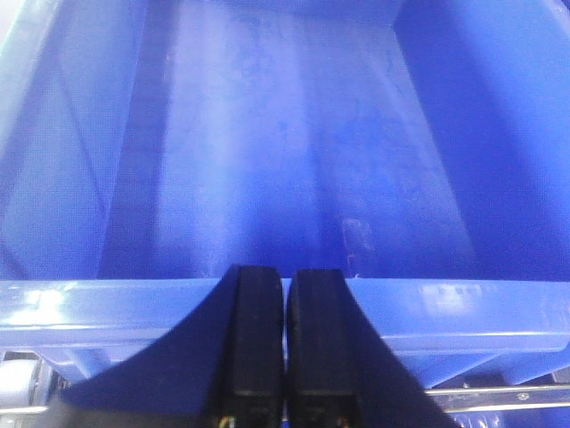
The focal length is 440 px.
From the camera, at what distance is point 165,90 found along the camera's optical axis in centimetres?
43.7

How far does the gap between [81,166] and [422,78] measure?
38.5 cm

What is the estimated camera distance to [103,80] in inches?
12.71

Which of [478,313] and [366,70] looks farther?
[366,70]

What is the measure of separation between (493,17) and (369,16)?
0.21 m

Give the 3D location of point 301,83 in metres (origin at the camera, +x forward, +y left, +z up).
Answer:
(0.484, -0.028, 0.123)

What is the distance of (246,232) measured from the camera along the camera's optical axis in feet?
1.18

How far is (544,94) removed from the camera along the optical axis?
0.33 m

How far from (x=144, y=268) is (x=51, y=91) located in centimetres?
15.1

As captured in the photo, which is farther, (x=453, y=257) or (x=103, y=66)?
(x=453, y=257)

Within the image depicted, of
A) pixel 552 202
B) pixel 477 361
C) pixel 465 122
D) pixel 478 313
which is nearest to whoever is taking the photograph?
pixel 478 313

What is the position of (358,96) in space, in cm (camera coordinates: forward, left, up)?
(48.8, -9.1, 10.9)

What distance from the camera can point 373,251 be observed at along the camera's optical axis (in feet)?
1.22

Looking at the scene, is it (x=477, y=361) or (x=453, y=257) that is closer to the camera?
(x=477, y=361)

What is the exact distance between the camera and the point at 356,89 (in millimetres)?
495

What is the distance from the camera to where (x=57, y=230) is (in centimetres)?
23.4

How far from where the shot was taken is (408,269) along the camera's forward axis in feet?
1.20

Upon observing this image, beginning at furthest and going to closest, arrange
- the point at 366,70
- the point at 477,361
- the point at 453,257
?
the point at 366,70 → the point at 453,257 → the point at 477,361

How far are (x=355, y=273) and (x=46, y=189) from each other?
0.23 m

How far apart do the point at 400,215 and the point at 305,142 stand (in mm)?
114

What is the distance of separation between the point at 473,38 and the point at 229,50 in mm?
250

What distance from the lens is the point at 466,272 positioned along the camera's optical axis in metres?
0.38

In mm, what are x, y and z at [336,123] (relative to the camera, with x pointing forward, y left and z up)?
(456, -63, 74)
